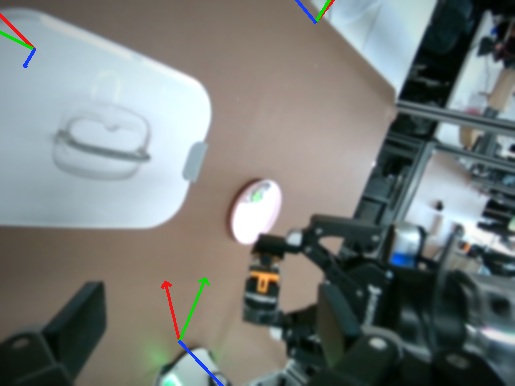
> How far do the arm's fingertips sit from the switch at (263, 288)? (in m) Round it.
0.16 metres
